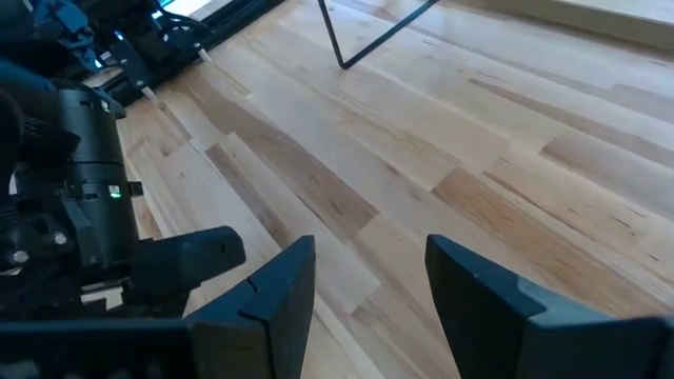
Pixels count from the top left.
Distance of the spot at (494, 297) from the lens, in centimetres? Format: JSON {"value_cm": 6.7}
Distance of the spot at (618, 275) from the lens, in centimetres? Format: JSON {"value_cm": 23.2}
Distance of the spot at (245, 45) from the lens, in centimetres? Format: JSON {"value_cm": 54.8}
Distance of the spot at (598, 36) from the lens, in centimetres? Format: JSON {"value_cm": 36.2}
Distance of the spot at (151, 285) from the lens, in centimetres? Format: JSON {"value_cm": 19.8}
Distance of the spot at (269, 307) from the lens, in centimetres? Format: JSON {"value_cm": 6.2}
